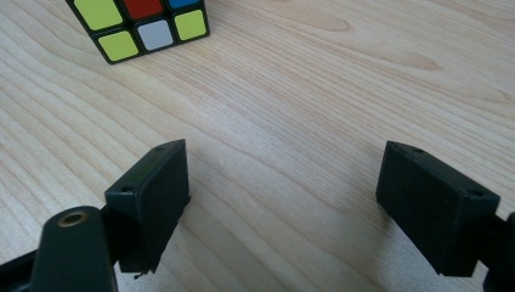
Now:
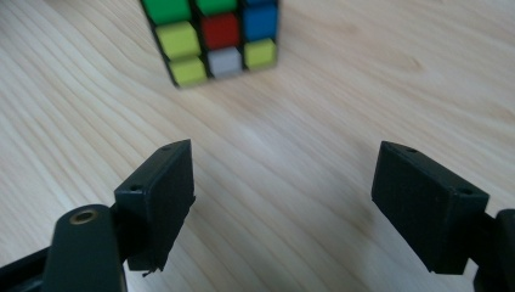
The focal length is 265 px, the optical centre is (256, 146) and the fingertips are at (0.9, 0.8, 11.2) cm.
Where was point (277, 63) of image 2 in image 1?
[209, 33]
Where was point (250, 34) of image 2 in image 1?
[175, 2]
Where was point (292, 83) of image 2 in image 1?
[225, 50]
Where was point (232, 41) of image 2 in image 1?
[157, 10]
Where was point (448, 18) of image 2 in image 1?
out of view
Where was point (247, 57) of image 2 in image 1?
[176, 28]
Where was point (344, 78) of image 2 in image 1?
[275, 41]
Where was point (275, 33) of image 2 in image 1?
[202, 1]
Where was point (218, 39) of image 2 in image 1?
[141, 7]
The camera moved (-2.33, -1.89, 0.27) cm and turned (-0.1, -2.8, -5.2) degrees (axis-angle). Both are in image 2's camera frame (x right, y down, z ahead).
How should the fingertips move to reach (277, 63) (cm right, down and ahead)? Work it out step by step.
Same point in image 1: (209, 33)
Lens distortion: small
Without the rotation = (209, 33) rotated by (0.1, 2.8, 5.2) degrees = (233, 30)
Shift in x = 233 - 277 = -44 px
Pixels from centre = 233 - 256 = -23 px
Depth = (focal length * move right - pixels from centre * move ahead) / shift = (265 * (-2.33) - (-23) * 0.27) / (-44) = (-617.45 - (-6.21)) / (-44) = -611.24 / (-44) = 13.9 cm
Right of the camera = (x - centre x) * depth / focal length = (277 - 256) * 13.9 / 265 = 1.1 cm
Down from the camera = (y - centre y) * depth / focal length = (63 - 146) * 13.9 / 265 = -4.4 cm
From the fingertips = (right, down, depth) - fingertips = (1.1, -4.4, 13.9) - (0.9, 0.8, 11.2) = (0.2, -5.2, 2.7) cm
Is that point where the fingertips would close? no
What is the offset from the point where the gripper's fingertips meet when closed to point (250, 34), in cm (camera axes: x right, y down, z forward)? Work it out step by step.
Same point in image 1: (175, 2)
Lens distortion: small
Without the rotation = (175, 2) rotated by (0.1, 2.8, 5.2) degrees = (202, -3)
Shift in x = 202 - 250 = -48 px
Pixels from centre = 202 - 256 = -54 px
Depth = (focal length * move right - pixels from centre * move ahead) / shift = (265 * (-2.33) - (-54) * 0.27) / (-48) = (-617.45 - (-14.58)) / (-48) = -602.87 / (-48) = 12.6 cm
Right of the camera = (x - centre x) * depth / focal length = (250 - 256) * 12.6 / 265 = -0.3 cm
Down from the camera = (y - centre y) * depth / focal length = (34 - 146) * 12.6 / 265 = -5.3 cm
From the fingertips = (right, down, depth) - fingertips = (-0.3, -5.3, 12.6) - (0.9, 0.8, 11.2) = (-1.2, -6.1, 1.4) cm
Is that point where the fingertips would close? no
